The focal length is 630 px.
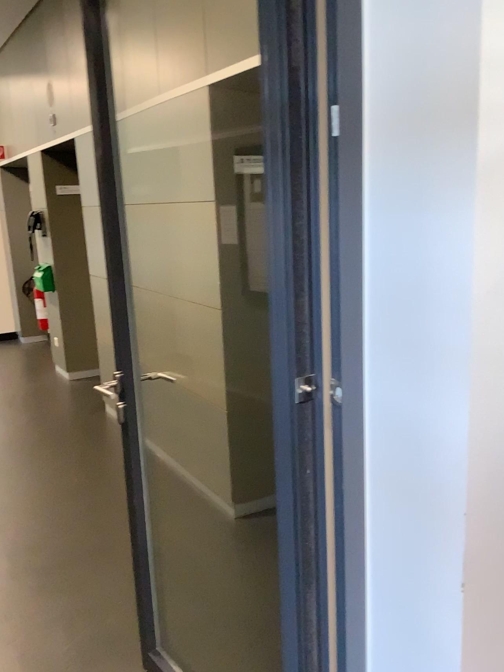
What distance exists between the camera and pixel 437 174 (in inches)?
38.3

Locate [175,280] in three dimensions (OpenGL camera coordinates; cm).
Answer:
(-42, 30, -342)

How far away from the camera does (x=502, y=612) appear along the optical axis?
1.14 m

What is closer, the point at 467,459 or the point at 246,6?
the point at 467,459

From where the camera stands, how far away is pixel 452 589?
3.55ft

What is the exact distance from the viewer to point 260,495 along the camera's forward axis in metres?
3.24

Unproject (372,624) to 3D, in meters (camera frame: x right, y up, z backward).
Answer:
(0.25, -0.60, -1.29)

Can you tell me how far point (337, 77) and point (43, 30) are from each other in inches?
164

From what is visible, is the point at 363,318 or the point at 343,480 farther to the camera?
the point at 343,480

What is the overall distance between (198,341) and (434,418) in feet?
7.80

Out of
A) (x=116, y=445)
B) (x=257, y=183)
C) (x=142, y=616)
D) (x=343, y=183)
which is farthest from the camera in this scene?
(x=116, y=445)

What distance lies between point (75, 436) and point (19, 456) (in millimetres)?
430

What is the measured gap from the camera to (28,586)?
2.70m

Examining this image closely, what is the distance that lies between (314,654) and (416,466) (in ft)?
1.84

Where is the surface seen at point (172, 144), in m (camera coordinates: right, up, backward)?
(-0.40, 0.96, -3.15)

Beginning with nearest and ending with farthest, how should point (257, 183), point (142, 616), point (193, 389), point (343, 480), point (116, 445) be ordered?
point (343, 480) < point (142, 616) < point (257, 183) < point (193, 389) < point (116, 445)

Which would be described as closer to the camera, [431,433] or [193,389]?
[431,433]

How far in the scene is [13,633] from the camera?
2.41m

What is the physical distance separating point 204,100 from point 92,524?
2171 millimetres

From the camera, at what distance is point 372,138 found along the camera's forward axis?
3.55 feet

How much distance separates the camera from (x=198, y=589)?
2.62 metres

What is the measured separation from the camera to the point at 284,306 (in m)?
1.24

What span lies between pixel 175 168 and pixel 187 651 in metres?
2.20
